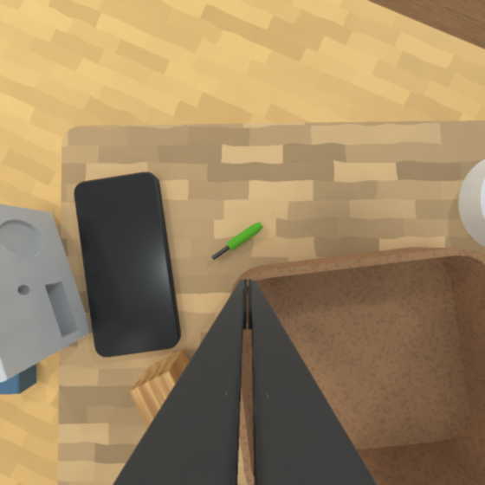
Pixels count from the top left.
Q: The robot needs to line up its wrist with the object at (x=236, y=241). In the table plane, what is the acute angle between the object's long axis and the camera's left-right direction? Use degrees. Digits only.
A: 35
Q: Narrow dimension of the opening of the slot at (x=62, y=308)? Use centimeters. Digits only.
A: 1.5
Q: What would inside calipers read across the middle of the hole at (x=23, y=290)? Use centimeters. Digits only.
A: 0.8
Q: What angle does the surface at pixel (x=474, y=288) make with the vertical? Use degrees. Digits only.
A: 0
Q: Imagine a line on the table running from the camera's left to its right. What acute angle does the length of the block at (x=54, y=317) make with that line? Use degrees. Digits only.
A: 71
